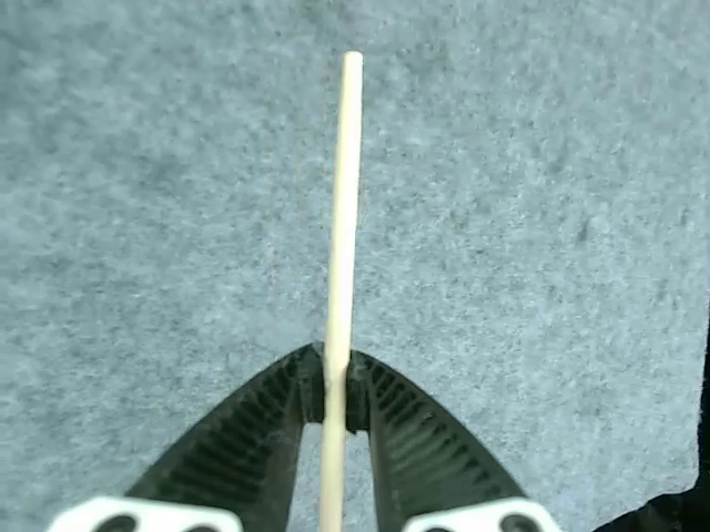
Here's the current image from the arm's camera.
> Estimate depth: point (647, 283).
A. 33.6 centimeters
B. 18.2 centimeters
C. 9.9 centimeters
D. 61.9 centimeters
A
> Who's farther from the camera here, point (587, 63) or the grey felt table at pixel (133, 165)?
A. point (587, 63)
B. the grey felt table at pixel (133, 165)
A
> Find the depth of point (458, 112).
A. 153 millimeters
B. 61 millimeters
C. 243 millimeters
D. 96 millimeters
C
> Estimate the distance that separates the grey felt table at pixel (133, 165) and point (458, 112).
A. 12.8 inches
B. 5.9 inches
B
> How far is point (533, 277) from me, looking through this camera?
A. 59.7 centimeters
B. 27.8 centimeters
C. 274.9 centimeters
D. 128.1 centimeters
B
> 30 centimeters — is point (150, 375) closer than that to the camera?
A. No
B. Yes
B
